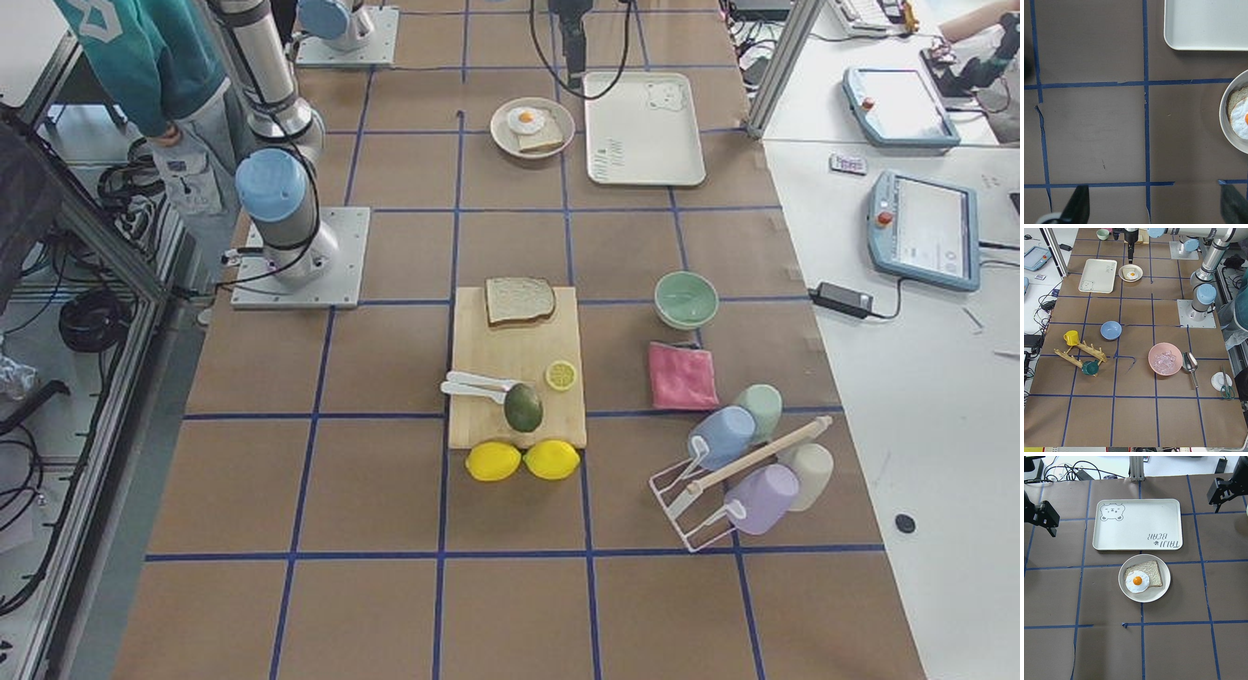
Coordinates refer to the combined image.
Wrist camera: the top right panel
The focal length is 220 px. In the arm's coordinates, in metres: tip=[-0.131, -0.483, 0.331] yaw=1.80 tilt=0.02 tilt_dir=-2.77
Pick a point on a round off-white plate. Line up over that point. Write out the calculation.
Round off-white plate: pixel (1229, 135)
Spot straight below the gripper: (1143, 124)
Error right in the picture ≈ 0.186 m
Error up in the picture ≈ -0.025 m
Picture right, in the arm's axes = (cos(yaw), sin(yaw)) = (cos(1.80), sin(1.80)) = (-0.227, 0.974)
Picture up, in the arm's axes = (-sin(yaw), cos(yaw)) = (-0.974, -0.227)
Move = error right × picture right + error up × picture up = 0.186 × (-0.227, 0.974) + (-0.025) × (-0.974, -0.227) = (-0.018, 0.187) m
New position = tip + move = (-0.131, -0.483) + (-0.018, 0.187) = (-0.149, -0.296) m
Length of the move = √((-0.018)² + 0.187²) = 0.188 m
Lined up to begin with (within 0.02 m)? 0.188 ≥ 0.02, so no
